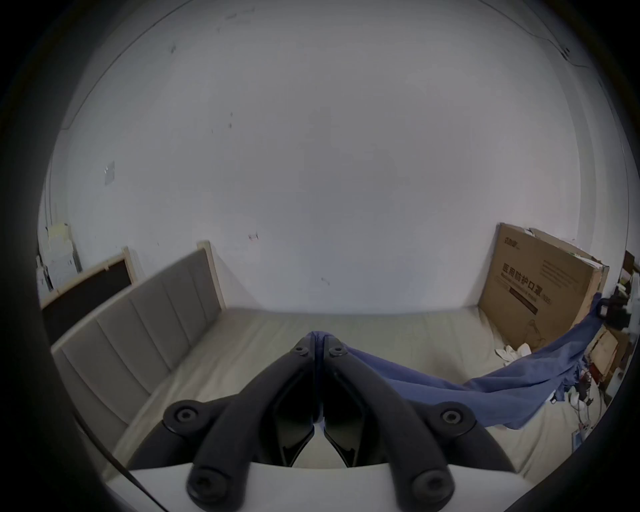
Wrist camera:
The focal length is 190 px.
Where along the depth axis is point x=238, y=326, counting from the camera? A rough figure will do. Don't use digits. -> Eighty-two centimetres
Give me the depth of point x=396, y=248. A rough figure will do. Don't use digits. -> Eighty centimetres
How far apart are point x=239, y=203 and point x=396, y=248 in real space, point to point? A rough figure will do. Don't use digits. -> Seventy-four centimetres
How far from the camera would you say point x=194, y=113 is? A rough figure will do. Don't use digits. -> Sixty-five centimetres
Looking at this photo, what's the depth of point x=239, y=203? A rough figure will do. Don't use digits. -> Eighty centimetres
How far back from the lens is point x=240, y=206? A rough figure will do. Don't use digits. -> Eighty centimetres
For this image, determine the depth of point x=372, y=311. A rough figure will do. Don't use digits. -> Ninety-one centimetres
